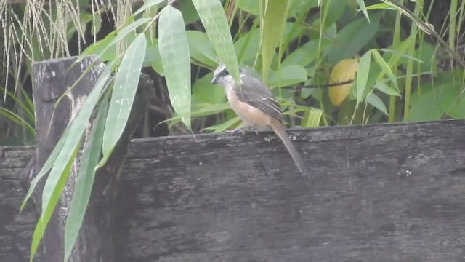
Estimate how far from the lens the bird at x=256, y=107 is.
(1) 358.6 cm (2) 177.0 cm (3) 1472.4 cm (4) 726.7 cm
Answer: (2) 177.0 cm
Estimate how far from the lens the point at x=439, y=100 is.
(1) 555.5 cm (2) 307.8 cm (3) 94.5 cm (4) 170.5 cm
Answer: (4) 170.5 cm
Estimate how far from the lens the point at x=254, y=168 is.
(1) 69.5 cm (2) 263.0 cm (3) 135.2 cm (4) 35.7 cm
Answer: (3) 135.2 cm
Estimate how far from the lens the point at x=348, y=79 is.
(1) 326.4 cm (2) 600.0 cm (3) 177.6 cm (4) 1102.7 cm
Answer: (3) 177.6 cm
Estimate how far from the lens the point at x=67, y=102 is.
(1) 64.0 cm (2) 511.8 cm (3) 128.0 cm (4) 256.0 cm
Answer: (3) 128.0 cm
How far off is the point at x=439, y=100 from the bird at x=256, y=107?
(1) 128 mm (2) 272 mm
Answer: (2) 272 mm
